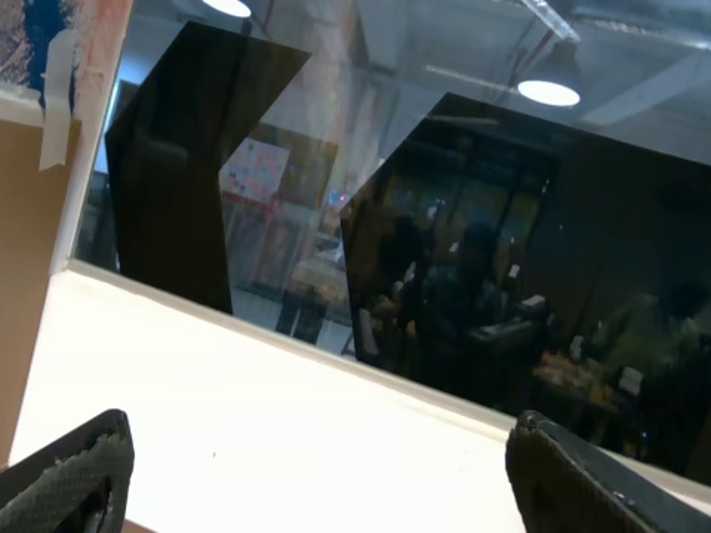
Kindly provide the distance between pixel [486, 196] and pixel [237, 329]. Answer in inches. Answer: 16.8 in.
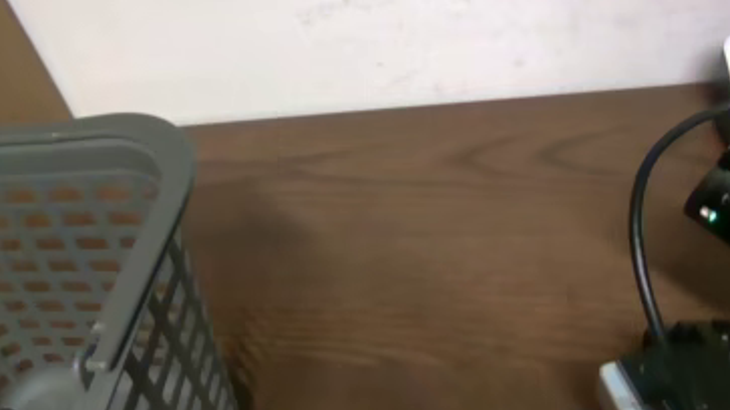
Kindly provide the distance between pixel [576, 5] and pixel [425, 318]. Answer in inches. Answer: 14.2 in.
